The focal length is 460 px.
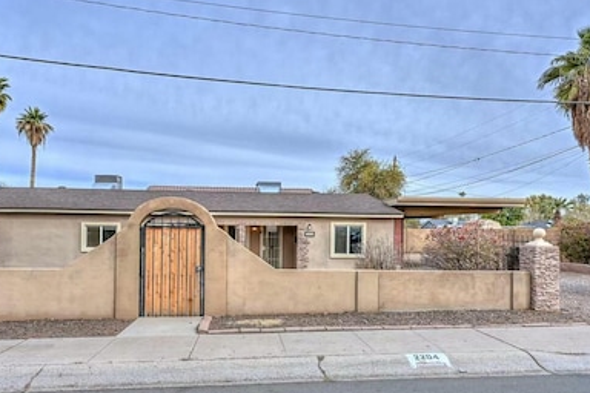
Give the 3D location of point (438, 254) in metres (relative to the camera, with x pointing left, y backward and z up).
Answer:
(-3.40, -11.25, -1.41)

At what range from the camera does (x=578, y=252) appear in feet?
73.8

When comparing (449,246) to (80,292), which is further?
(449,246)

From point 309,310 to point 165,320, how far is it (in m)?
2.93

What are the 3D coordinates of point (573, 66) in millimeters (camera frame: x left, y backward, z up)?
(-11682, -20878, 5392)

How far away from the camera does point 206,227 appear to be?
9.31m

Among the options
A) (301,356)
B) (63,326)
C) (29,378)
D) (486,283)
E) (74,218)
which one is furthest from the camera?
(74,218)

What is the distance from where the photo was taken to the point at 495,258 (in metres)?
10.8

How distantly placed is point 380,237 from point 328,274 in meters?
9.11

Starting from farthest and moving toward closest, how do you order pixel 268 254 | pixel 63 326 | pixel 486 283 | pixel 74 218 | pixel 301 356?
pixel 268 254 → pixel 74 218 → pixel 486 283 → pixel 63 326 → pixel 301 356

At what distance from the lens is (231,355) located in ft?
20.5

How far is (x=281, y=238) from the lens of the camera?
19339 millimetres

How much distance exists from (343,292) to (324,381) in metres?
4.06

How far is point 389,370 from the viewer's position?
594 centimetres

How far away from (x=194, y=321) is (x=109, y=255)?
2209mm

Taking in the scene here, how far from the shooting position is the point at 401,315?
9378mm

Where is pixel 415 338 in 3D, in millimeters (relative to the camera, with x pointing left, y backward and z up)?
(-1906, -7383, -2290)

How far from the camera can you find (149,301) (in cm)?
902

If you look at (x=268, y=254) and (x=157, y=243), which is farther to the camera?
(x=268, y=254)

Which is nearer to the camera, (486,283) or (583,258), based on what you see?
(486,283)

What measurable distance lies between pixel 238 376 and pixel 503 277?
6891mm

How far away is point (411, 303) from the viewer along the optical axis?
9.77m

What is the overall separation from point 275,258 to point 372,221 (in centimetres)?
424
